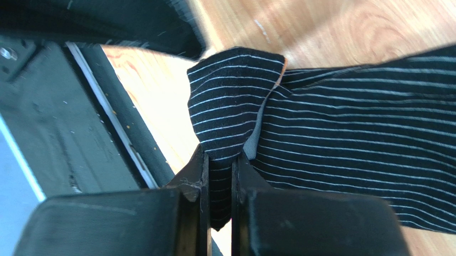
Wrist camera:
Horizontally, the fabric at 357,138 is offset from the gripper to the right.
